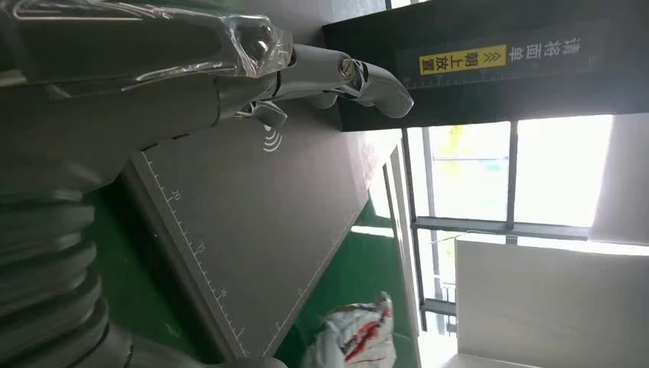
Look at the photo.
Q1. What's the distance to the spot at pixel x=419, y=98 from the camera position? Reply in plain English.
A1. From the lens, the spot at pixel x=419, y=98 is about 40.4 centimetres away.

